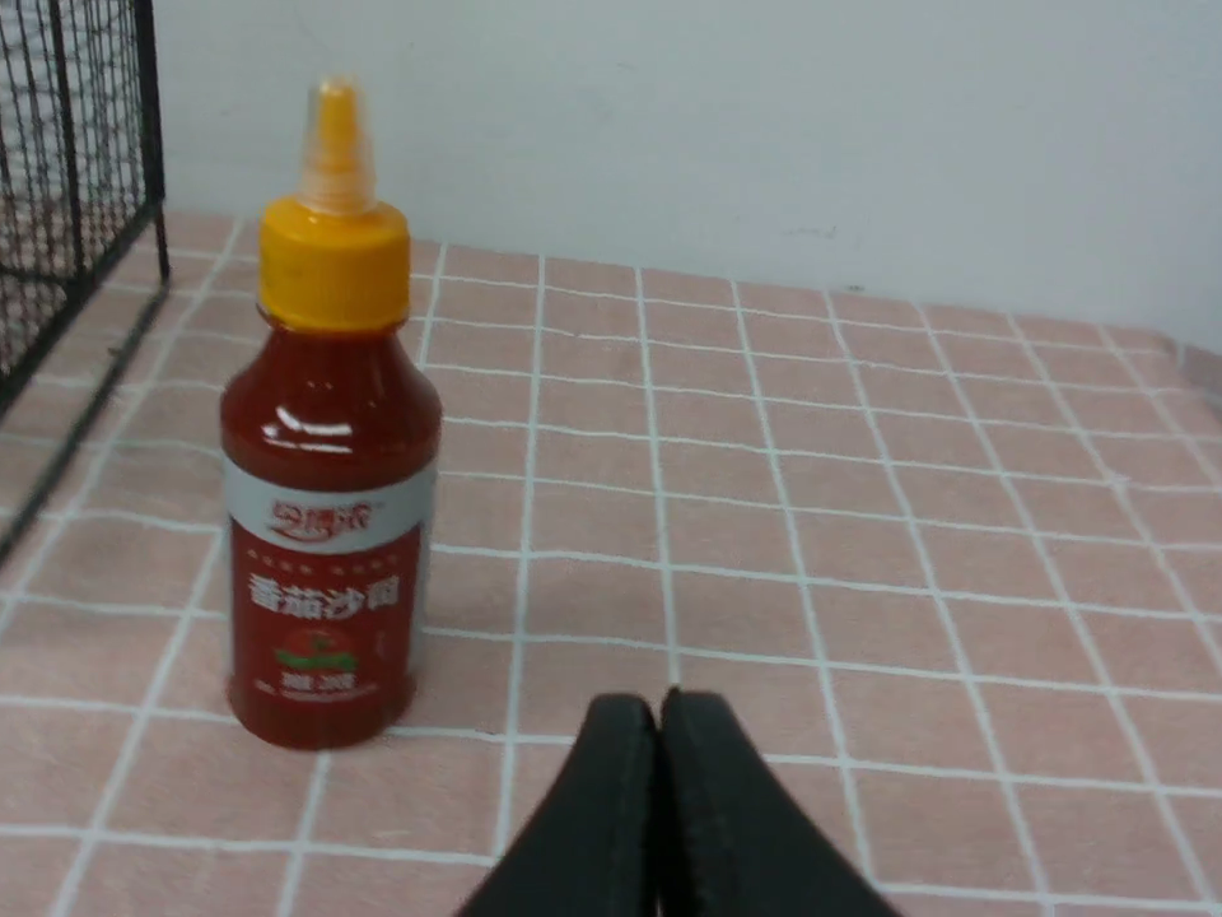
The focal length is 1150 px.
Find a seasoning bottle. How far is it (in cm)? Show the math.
Pixel: (327, 409)
Edge pixels: (222, 417), (441, 411)
Size in the image = sqrt((441 - 222)^2 + (417 - 411)^2) = 219 px
True size: about 5.5 cm
Depth = focal length * true size / size in the image = 1150 * 5.5 / 219 = 28.9 cm
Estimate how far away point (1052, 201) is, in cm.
59.8
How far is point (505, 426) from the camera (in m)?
0.483
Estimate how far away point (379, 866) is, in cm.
31.4
